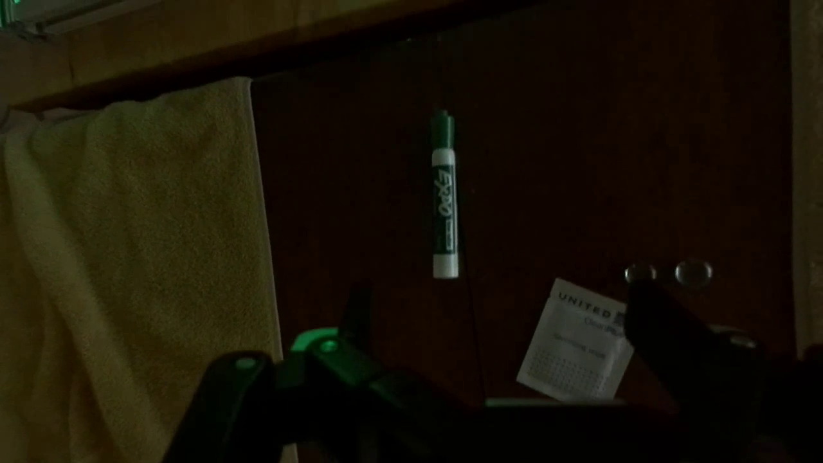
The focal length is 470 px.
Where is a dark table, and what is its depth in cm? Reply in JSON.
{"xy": [360, 212], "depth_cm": 38.3}
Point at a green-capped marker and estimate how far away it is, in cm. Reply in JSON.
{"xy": [445, 202], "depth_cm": 34.8}
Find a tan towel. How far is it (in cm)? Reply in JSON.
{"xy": [148, 226], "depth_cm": 43.6}
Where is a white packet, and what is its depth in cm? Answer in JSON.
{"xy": [572, 347], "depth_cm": 33.0}
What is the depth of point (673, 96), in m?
0.308
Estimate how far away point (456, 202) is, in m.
0.351
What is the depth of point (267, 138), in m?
0.407
